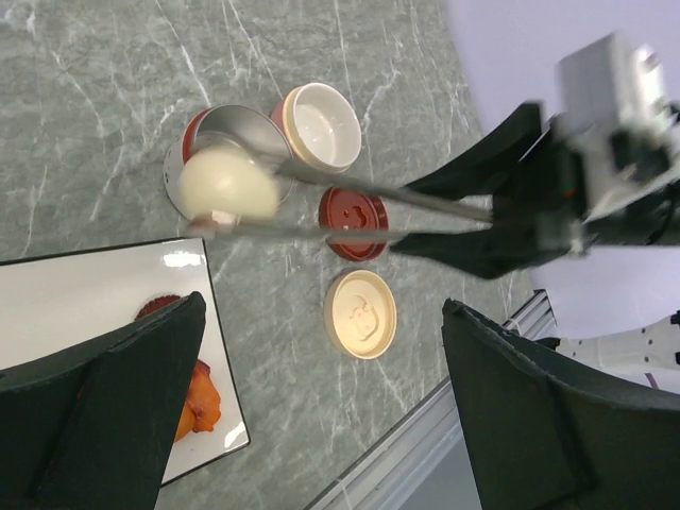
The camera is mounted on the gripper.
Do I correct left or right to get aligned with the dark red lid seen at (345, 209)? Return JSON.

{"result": "right"}

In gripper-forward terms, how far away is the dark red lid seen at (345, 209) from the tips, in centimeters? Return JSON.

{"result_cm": 33.5}

